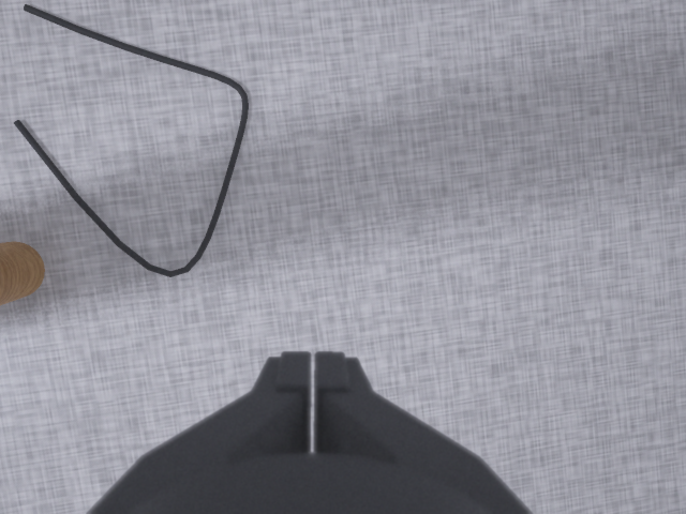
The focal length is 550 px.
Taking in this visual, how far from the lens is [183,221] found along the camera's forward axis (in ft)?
1.22

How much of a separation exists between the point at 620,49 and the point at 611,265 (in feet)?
0.52

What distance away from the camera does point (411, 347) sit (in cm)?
40.2

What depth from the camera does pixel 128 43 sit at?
1.170 ft

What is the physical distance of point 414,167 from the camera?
39.1cm

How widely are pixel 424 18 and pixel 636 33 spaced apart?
0.16 metres

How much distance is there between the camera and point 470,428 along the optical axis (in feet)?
1.36

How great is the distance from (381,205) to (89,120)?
8.11 inches

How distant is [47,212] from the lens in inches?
14.10

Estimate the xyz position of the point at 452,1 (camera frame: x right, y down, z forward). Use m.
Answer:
(0.077, -0.179, 0.385)

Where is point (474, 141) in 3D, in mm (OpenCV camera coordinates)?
(94, -83, 396)

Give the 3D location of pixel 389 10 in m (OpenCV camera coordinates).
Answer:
(0.032, -0.171, 0.379)

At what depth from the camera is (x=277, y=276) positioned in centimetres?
38.4

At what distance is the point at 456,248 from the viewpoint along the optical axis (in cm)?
40.1

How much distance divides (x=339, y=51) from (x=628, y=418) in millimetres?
352

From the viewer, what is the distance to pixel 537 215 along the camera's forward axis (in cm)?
40.7
